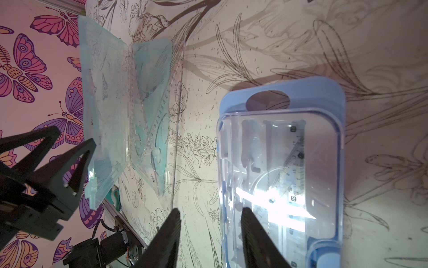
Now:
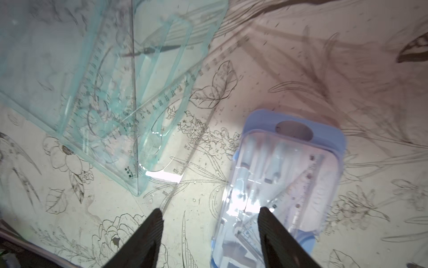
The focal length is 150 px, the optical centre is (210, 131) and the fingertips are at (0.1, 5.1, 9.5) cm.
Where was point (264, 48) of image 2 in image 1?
[196, 59]
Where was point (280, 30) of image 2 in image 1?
[201, 40]
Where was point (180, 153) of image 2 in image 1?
[169, 159]
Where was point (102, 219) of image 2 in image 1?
[150, 212]
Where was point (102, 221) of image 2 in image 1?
[150, 213]
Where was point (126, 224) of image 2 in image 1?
[159, 216]
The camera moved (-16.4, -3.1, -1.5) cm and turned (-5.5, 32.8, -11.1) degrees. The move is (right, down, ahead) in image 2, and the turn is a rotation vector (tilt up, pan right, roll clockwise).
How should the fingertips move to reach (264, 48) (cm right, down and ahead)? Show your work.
In image 1: (196, 59)
Lens distortion: small
With the camera's turn undone = (196, 59) rotated by (5.5, -32.8, 11.1) degrees = (111, 8)
Shift in x = 111 − 264 = -153 px
Pixels from centre = 111 − 210 = -99 px
Depth = (focal length × move right − pixels from centre × move ahead) / shift = (150 × (-16.4) − (-99) × (-1.5)) / (-153) = (-2460 − 148.5) / (-153) = -2608.5 / (-153) = 17.0 cm
Right of the camera ≈ 6.2 cm
Down from the camera ≈ -8.7 cm
From the fingertips = (right, down, depth) − fingertips = (6.2, -8.7, 17.0) − (0.1, 5.1, 9.5) = (6.1, -13.8, 7.5) cm
If I closed now, would that point be between the fingertips? no
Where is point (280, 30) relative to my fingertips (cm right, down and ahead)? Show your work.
In image 1: (201, 40)
Lens distortion: small
With the camera's turn undone = (201, 40) rotated by (5.5, -32.8, 11.1) degrees = (123, -12)
Shift in x = 123 − 280 = -157 px
Pixels from centre = 123 − 210 = -87 px
Depth = (focal length × move right − pixels from centre × move ahead) / shift = (150 × (-16.4) − (-87) × (-1.5)) / (-157) = (-2460 − 130.5) / (-157) = -2590.5 / (-157) = 16.5 cm
Right of the camera ≈ 7.7 cm
Down from the camera ≈ -10.3 cm
From the fingertips = (right, down, depth) − fingertips = (7.7, -10.3, 16.5) − (0.1, 5.1, 9.5) = (7.6, -15.4, 7.0) cm
If I closed now, would that point be between the fingertips? no
